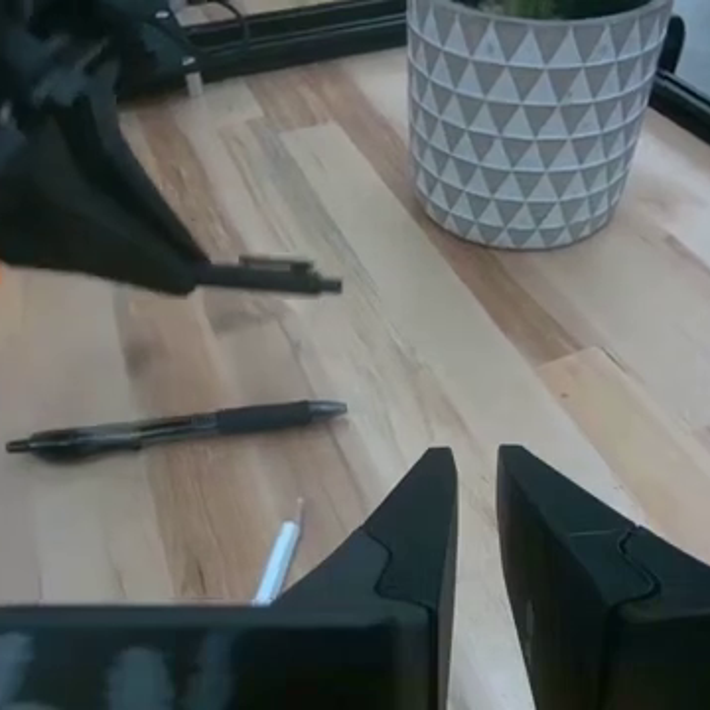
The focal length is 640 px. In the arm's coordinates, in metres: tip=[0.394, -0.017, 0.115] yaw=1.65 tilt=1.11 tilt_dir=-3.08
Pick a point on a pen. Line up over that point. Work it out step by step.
Pen: pixel (275, 275)
Going straight down, the gripper lands at: (437, 698)
Gap right in the image ≈ -0.066 m
Gap up in the image ≈ 0.141 m
Image right, in the arm's axes = (cos(yaw), sin(yaw)) = (cos(1.65), sin(1.65)) = (-0.079, 0.997)
Image up, in the arm's axes = (-sin(yaw), cos(yaw)) = (-0.997, -0.079)
Move = gap right * image right + gap up * image up = -0.066 * (-0.079, 0.997) + 0.141 * (-0.997, -0.079) = (-0.135, -0.077) m
Target = tip + move = (0.394, -0.017) + (-0.135, -0.077) = (0.259, -0.094) m
Distance to move = sqrt((-0.135)^2 + (-0.077)^2) = 0.155 m
Lined up before the move (within 0.02 m)? 0.155 >= 0.02, so no
